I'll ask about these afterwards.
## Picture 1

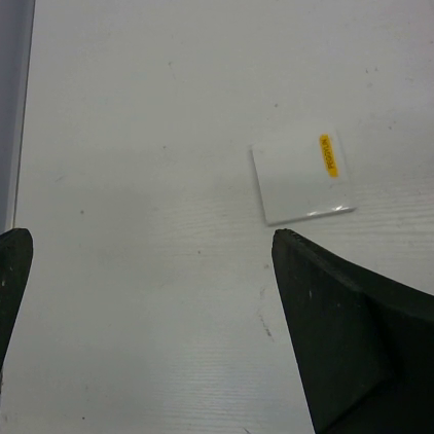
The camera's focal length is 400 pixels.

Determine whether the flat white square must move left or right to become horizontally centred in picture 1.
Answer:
left
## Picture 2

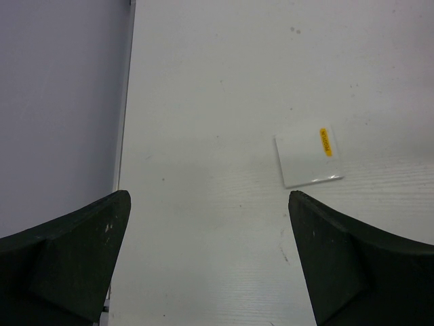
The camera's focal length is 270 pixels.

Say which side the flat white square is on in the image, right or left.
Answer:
right
